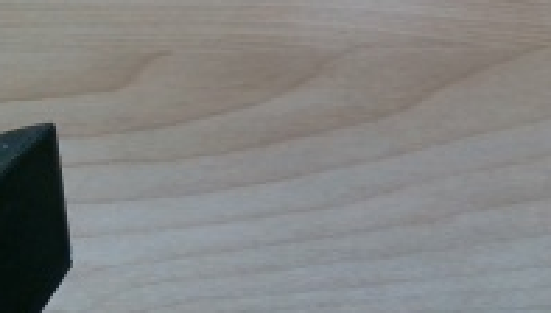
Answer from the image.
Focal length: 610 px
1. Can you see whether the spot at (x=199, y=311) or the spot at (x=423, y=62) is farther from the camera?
The spot at (x=423, y=62).
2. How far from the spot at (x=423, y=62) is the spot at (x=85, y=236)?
10.1 cm.
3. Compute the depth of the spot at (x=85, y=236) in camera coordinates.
15.2 cm.
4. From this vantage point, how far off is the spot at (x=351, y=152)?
15.8 cm.
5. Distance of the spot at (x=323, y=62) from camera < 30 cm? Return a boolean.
True
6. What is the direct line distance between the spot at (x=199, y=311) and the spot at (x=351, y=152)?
5.4 cm.
